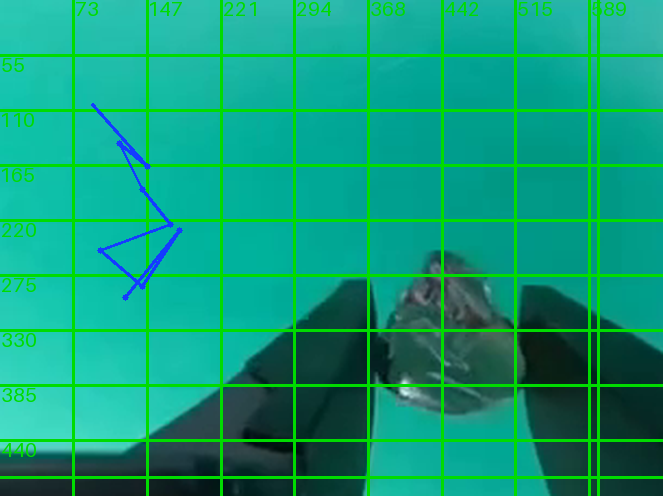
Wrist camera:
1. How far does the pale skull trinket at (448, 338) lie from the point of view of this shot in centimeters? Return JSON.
{"estimate_cm": 9.1}
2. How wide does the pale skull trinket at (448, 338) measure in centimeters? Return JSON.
{"estimate_cm": 1.9}
